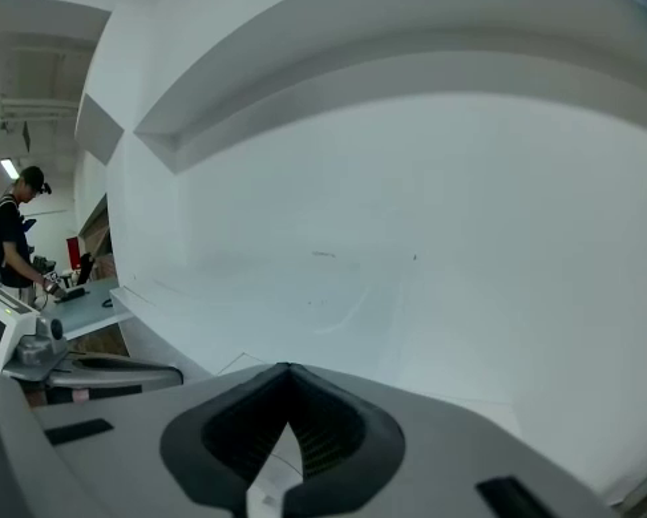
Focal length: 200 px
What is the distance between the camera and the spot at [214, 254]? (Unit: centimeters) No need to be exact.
56 cm

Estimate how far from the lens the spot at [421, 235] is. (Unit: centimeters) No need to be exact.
33 cm

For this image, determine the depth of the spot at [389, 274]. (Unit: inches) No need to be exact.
14 in

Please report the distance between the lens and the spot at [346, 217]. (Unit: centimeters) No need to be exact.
38 cm

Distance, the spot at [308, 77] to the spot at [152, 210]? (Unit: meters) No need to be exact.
0.63 m

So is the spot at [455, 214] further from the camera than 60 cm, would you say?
No

